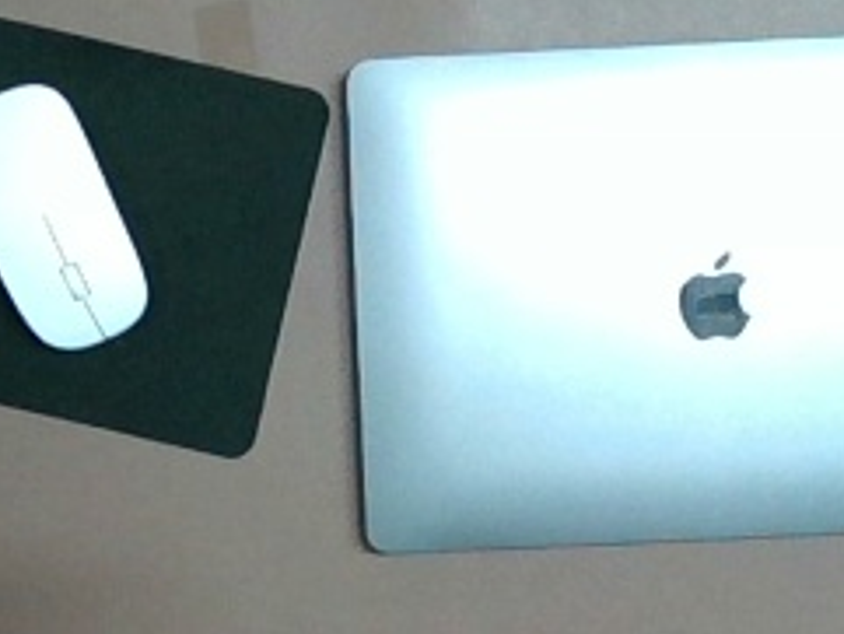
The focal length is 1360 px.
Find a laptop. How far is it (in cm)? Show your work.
Location: (698, 292)
Edge pixels: (704, 46), (726, 536)
Span in pixels = √((726 - 704)² + (536 - 46)²) = 490 px
Actual span ≈ 20.9 cm
Depth = focal length × actual span / span in pixels = 1360 × 20.9 / 490 = 58.0 cm
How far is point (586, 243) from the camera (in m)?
0.58
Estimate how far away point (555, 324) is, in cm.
58.3
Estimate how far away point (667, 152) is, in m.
0.57
